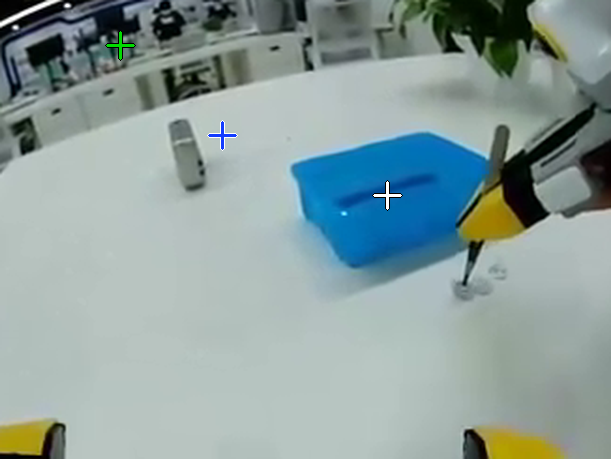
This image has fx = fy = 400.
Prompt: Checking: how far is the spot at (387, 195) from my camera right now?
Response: 40.2 centimeters

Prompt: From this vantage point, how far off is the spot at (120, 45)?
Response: 452.8 centimeters

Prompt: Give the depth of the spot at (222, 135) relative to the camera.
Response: 67.4 centimeters

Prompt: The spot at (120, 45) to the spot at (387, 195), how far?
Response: 544.0 centimeters

